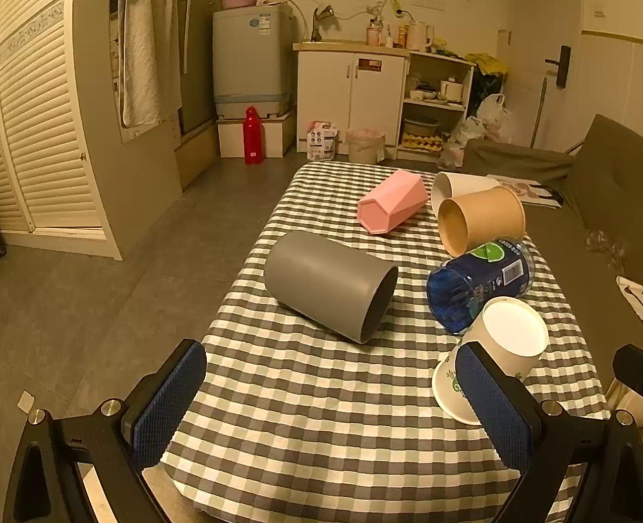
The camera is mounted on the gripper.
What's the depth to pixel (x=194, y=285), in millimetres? Roughly 1025 mm.
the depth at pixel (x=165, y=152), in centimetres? The camera is 133 cm from pixel (x=165, y=152).
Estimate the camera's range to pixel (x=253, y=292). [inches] About 12 in from the camera.
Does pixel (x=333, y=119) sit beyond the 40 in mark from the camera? yes
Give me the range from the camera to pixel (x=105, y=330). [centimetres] Looks like 83 cm.
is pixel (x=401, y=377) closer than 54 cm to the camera yes
